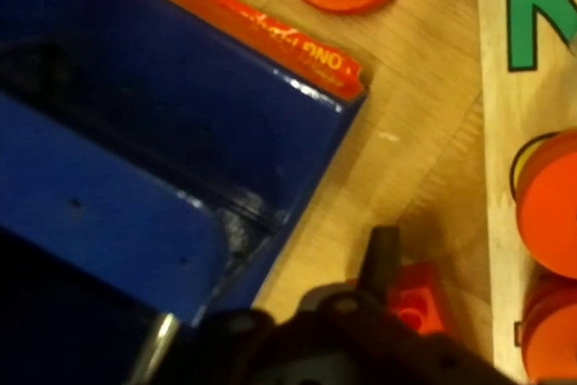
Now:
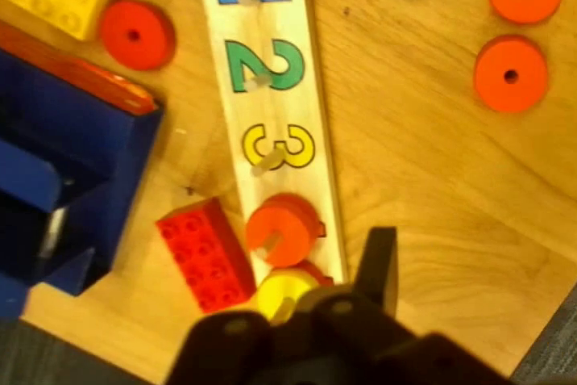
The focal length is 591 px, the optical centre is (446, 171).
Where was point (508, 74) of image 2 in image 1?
out of view
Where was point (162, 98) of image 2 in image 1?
[366, 73]
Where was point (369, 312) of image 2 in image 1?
on the gripper
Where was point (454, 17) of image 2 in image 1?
out of view
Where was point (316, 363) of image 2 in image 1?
on the gripper
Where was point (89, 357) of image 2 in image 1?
hidden
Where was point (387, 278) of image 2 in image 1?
on the gripper
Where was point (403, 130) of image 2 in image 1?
out of view
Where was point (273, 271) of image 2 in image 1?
out of view
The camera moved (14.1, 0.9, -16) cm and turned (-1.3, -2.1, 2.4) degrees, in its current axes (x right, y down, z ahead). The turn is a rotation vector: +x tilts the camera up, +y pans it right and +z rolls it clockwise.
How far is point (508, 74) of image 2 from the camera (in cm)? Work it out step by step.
In image 1: out of view, so can't triangulate
Estimated depth ≈ 30.1 cm
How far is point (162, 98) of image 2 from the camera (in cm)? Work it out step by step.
In image 1: (366, 73)
Lens distortion: small
Without the rotation = (366, 73) rotated by (1.3, 2.1, -2.4) degrees = (383, 63)
Shift in x = 383 - 162 = 221 px
Pixels from centre = 383 - 446 = -63 px
Depth = (focal length * move right - pixels from centre * move ahead) / shift = (591 * 14.1 - (-63) * (-16)) / 221 = (8333.1 - 1008) / 221 = 7325.1 / 221 = 33.1 cm
